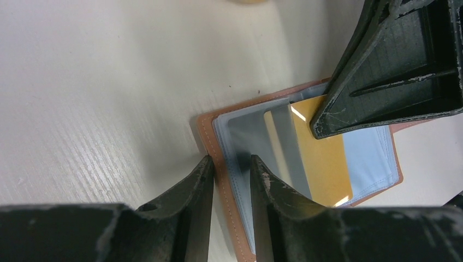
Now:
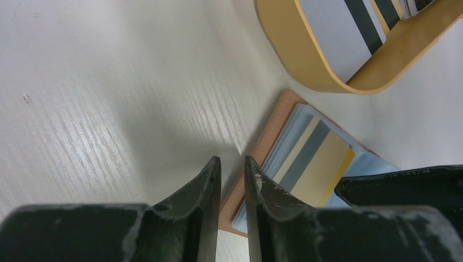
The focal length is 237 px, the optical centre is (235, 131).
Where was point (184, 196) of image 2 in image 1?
on the gripper
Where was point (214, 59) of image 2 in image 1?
out of view
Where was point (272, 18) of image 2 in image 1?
out of view
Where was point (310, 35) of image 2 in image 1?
out of view
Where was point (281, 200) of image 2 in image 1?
on the gripper
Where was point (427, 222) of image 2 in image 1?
on the gripper
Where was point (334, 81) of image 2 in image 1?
out of view
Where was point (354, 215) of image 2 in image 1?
on the gripper
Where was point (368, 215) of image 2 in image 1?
on the gripper
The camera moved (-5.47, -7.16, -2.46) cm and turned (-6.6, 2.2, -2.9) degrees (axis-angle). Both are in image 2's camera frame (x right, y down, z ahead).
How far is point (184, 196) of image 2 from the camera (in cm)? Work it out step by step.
Match in image 1: it moves with the camera, so can't triangulate
Estimated depth ≈ 8.4 cm
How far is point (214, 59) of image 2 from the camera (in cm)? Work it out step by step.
Match in image 1: out of view, so can't triangulate
Estimated depth ≈ 14.2 cm
